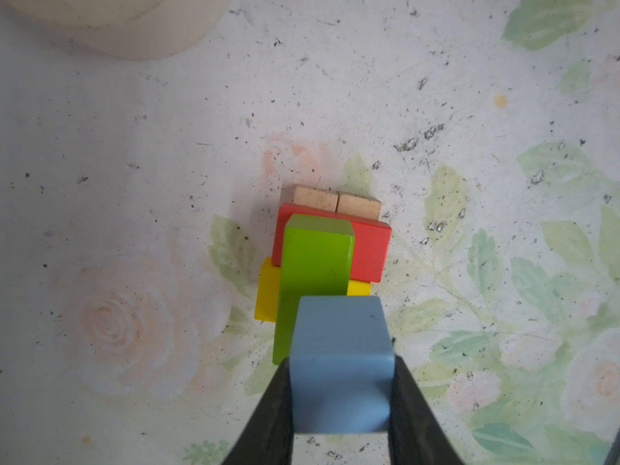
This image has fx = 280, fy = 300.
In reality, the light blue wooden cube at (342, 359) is 3 centimeters wide.
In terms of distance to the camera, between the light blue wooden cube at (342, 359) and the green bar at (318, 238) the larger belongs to the green bar.
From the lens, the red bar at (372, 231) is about 15 centimeters away.
